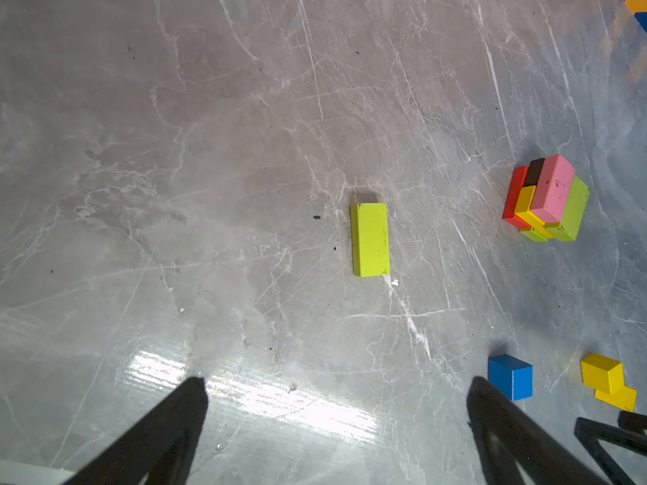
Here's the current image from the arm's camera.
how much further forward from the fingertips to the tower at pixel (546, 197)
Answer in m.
0.198
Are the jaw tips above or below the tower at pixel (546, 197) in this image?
below
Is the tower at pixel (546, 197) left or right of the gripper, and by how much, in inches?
right: 8.4
